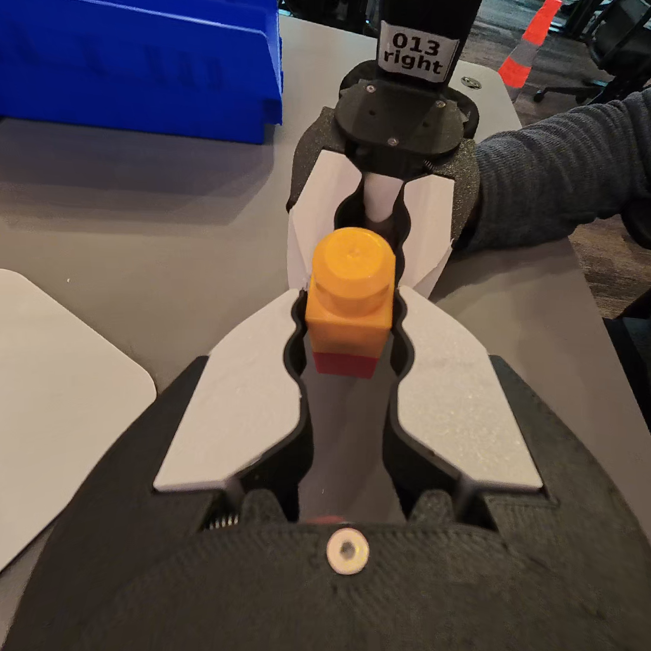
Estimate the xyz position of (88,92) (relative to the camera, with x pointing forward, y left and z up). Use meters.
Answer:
(0.301, 0.202, 0.202)

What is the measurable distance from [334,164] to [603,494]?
0.17 m

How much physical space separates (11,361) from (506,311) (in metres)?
0.36

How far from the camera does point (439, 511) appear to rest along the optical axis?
5.6 cm

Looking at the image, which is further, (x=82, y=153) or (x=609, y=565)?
(x=82, y=153)

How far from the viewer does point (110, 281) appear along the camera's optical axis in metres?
0.25

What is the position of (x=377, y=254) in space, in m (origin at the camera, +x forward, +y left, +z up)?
(0.103, -0.017, 0.023)

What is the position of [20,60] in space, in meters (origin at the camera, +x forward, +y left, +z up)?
(0.276, 0.237, 0.207)

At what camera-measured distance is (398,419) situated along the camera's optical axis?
0.239 feet

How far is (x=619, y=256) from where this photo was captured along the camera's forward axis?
4.994ft

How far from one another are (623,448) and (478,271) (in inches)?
7.02

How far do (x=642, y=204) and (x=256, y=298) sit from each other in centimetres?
42.2

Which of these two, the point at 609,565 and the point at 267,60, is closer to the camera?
the point at 609,565

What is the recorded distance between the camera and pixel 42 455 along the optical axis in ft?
0.63

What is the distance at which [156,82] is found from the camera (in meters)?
0.29

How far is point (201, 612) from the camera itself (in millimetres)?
45

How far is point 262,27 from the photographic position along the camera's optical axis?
41.6 centimetres

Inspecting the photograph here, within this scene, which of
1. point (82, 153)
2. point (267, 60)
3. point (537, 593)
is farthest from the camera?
point (82, 153)

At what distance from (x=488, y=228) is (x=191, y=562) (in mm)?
319

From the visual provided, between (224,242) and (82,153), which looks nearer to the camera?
(224,242)

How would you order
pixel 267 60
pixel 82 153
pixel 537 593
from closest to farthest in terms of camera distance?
pixel 537 593, pixel 267 60, pixel 82 153

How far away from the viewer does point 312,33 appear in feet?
1.66

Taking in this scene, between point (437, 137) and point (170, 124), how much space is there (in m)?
0.28
